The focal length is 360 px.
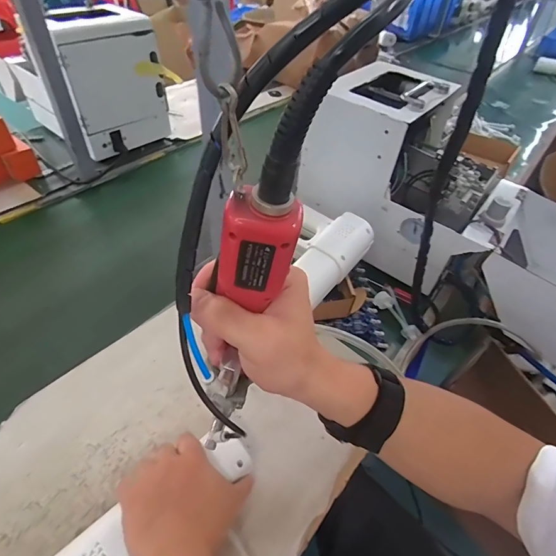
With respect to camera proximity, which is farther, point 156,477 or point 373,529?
point 373,529

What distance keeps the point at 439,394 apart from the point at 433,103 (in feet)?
1.496

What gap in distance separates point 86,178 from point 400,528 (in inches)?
35.62

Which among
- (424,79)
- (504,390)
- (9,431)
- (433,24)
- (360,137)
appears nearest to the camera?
(9,431)

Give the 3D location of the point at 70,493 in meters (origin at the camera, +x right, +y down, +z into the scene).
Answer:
(-0.228, 0.237, 0.413)

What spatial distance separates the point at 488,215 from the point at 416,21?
1755 mm

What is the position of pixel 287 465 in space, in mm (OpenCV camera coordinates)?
(11, 224, 443)

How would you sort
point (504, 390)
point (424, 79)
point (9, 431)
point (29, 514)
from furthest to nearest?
point (504, 390) → point (424, 79) → point (9, 431) → point (29, 514)

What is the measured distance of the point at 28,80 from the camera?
0.903m

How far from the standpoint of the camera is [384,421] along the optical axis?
27.6 cm

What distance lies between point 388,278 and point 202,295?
502 mm

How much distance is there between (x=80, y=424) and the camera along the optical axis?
459 mm

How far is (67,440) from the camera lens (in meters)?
0.444

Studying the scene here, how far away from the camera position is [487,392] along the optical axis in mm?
782

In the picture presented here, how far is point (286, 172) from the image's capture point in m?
0.167

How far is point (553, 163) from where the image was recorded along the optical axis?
4.546ft

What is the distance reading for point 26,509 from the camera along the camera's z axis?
398 millimetres

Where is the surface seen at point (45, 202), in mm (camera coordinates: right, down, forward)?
(-489, -159, 774)

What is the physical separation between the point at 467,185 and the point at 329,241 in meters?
0.216

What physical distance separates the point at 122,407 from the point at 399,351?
15.86 inches

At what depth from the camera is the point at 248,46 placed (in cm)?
122.2

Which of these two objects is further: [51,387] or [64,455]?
[51,387]

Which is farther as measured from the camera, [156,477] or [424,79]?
[424,79]
